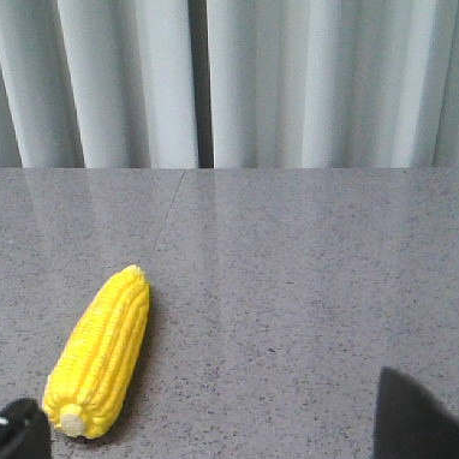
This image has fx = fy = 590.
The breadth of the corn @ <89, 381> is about 5 centimeters.
